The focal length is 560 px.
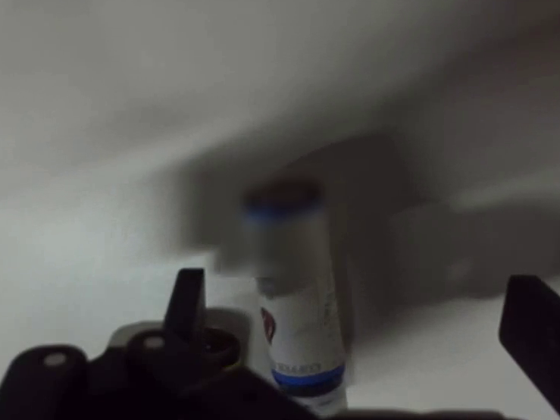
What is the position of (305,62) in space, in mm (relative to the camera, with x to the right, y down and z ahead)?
(7, -45, 171)

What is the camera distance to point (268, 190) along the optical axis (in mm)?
178

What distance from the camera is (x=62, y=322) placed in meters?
0.19

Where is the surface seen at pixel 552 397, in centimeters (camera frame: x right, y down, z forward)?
(6.6, 4.6, 13.7)

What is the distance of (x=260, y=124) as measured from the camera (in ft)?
0.57

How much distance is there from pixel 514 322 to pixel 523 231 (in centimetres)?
3.7

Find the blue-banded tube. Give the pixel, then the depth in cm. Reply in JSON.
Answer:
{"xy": [301, 318], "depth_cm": 16.8}

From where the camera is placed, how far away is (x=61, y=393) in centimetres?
9.5

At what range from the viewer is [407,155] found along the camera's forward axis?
6.92 inches

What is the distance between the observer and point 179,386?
0.10 metres

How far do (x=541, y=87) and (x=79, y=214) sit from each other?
149 millimetres

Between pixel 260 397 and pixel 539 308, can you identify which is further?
pixel 539 308

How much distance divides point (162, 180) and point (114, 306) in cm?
4.8

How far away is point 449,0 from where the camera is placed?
166mm

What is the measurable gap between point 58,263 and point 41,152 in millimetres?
38

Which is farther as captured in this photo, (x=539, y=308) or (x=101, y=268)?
(x=101, y=268)

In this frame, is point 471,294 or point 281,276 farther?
point 471,294

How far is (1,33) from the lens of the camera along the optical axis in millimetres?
171
